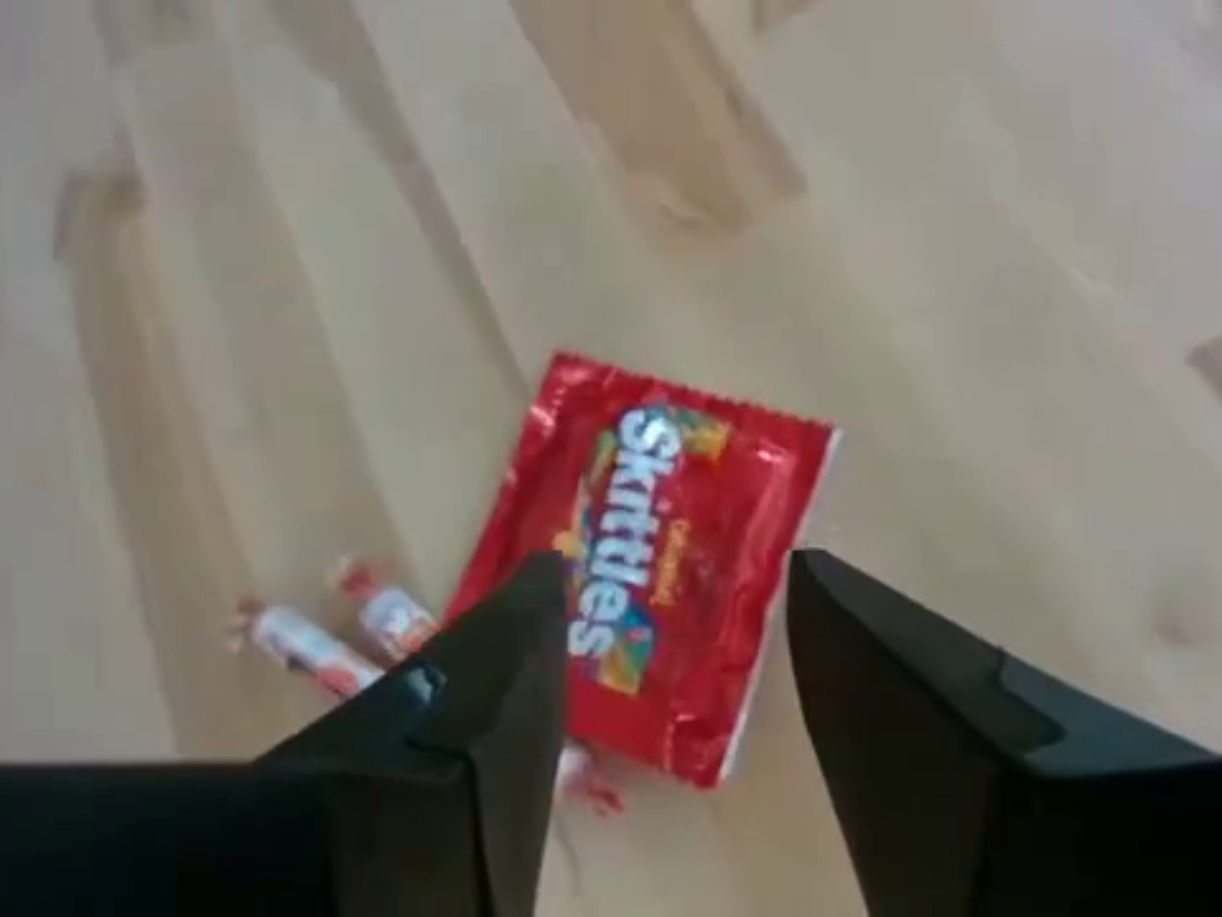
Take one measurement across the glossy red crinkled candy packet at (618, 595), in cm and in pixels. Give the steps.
Physical size: about 8.2 cm
Endpoints: (574, 734), (685, 387)
Size in pixels = sqrt((685 - 574)^2 + (734 - 387)^2) = 364 px
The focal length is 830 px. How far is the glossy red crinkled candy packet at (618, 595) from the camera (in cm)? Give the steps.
Distance = focal length * physical size / size in pixels = 830 * 8.2 / 364 = 18.7 cm
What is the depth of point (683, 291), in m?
0.207
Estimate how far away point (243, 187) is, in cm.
25.7
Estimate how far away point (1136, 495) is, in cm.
16.8
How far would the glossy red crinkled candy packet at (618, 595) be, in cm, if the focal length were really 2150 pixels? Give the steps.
Distance = focal length * physical size / size in pixels = 2150 * 8.2 / 364 = 48.4 cm
